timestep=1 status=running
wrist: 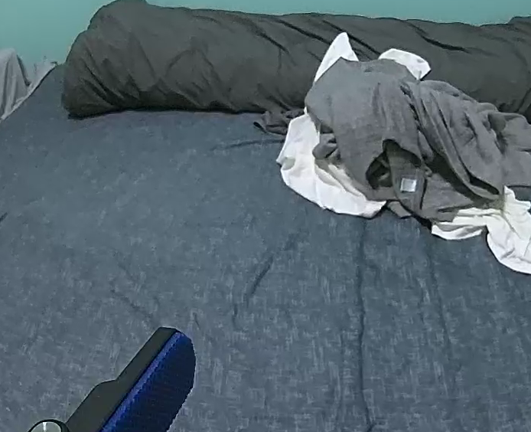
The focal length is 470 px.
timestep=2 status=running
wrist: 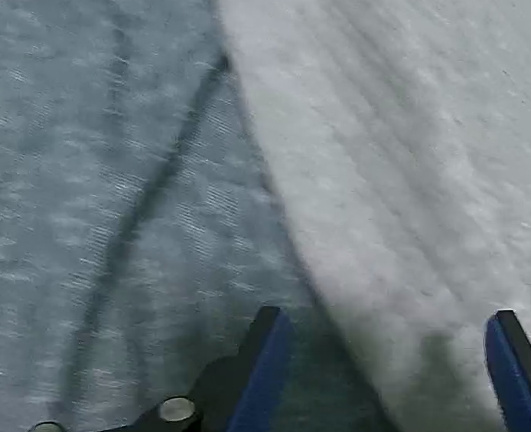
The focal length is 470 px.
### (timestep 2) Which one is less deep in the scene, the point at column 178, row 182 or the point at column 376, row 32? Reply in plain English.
Of the point at column 178, row 182 and the point at column 376, row 32, the lower depth value goes to the point at column 178, row 182.

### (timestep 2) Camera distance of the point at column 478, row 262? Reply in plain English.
Along the camera's viewing axis, the point at column 478, row 262 is 0.195 meters out.

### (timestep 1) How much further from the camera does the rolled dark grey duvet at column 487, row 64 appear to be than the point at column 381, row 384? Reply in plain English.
The offset in depth of the rolled dark grey duvet at column 487, row 64 relative to the point at column 381, row 384 is 0.404 meters.

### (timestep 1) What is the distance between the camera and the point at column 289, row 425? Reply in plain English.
The z-distance from the camera to the point at column 289, row 425 is 0.500 meters.

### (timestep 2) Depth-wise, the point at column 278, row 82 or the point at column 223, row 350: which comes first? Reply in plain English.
Out of the point at column 278, row 82 and the point at column 223, row 350, closest to the camera is the point at column 223, row 350.

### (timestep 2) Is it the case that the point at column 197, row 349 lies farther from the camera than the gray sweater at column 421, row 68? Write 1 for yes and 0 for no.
0

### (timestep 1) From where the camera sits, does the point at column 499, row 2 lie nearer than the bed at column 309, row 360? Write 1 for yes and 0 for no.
0

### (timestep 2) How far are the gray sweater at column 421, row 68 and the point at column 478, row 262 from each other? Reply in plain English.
Measured point to point, the gray sweater at column 421, row 68 and the point at column 478, row 262 are 0.103 meters apart.

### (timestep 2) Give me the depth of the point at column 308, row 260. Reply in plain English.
The point at column 308, row 260 sits 0.195 meters from the camera.

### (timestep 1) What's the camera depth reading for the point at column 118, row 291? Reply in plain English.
Looking through the camera, the point at column 118, row 291 is about 0.689 meters away.

